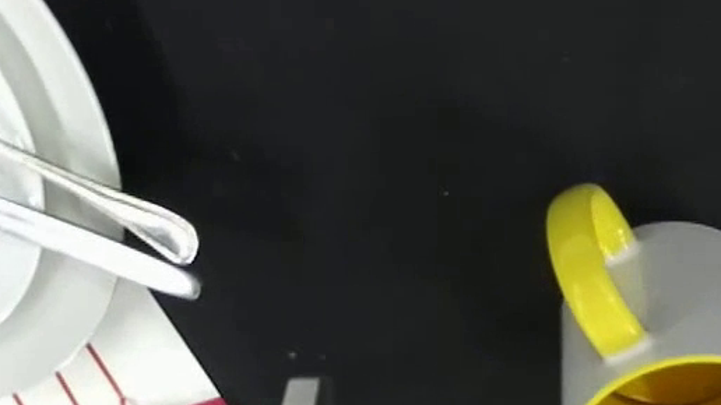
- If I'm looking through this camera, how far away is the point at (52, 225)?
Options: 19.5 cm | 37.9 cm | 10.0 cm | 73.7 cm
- 37.9 cm
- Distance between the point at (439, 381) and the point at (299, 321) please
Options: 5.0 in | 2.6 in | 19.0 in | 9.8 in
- 2.6 in
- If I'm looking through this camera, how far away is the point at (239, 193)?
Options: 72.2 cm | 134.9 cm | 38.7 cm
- 38.7 cm
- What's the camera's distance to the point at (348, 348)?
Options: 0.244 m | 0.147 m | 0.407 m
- 0.407 m
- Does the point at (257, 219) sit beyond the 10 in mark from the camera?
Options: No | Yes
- Yes
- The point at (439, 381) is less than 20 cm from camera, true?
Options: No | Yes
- No
